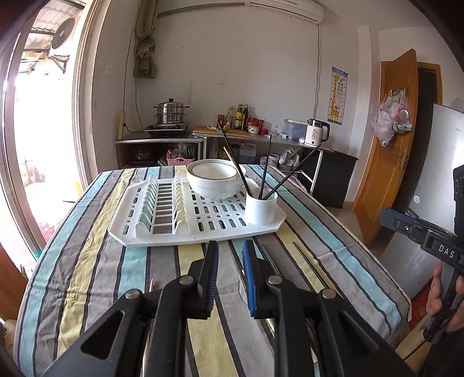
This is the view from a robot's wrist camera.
Toward the white dish rack at pixel (157,212): must the black chopstick at pixel (261,190) shift left or right in the frame?
Left.

If the fingers spread to 31 cm, is the wide white bowl at pixel (210,179) narrow enough for them? Answer yes or no.
Yes.

For the white dish rack at pixel (157,212) to reach the location of the wide white bowl at pixel (210,179), what distances along the camera's left/right, up/down and forward/back are needed? (Unit: cm)
12.6 cm right; 7.5 cm up; 0.7 cm forward.

